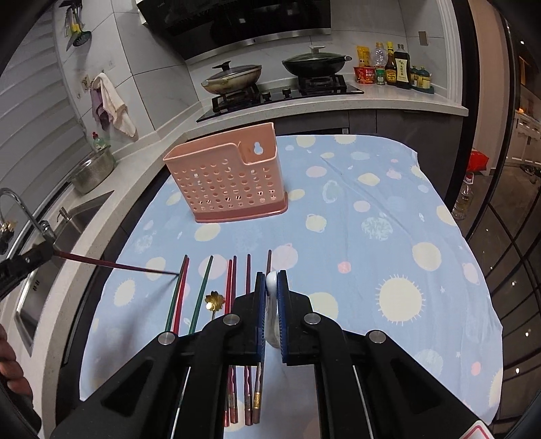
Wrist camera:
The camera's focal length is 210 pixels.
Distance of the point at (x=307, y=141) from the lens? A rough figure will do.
52 centimeters
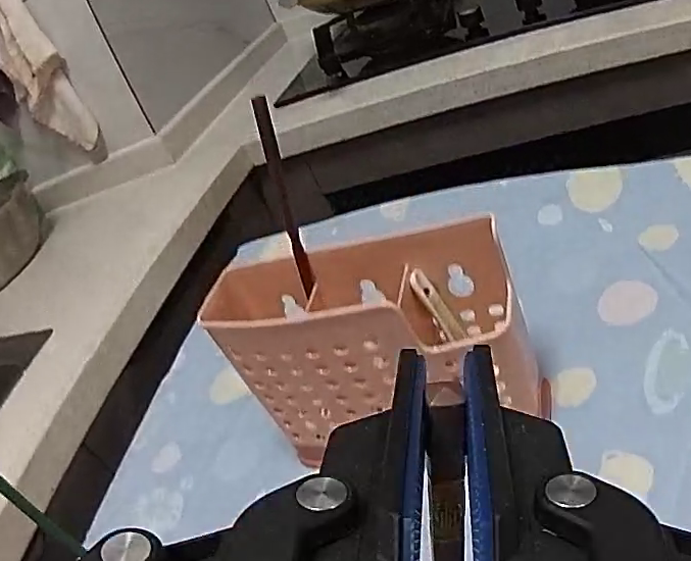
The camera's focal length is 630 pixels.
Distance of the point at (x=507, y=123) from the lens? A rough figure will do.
81 centimeters
